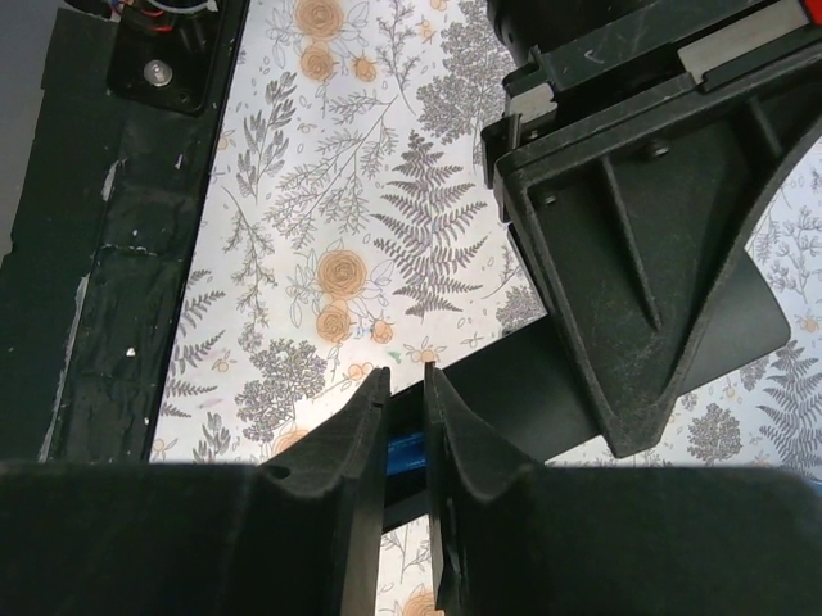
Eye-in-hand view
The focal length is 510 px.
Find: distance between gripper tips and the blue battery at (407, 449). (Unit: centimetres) 2.2 cm in a straight line.
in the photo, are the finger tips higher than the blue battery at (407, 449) Yes.
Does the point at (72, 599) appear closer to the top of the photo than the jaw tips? No.
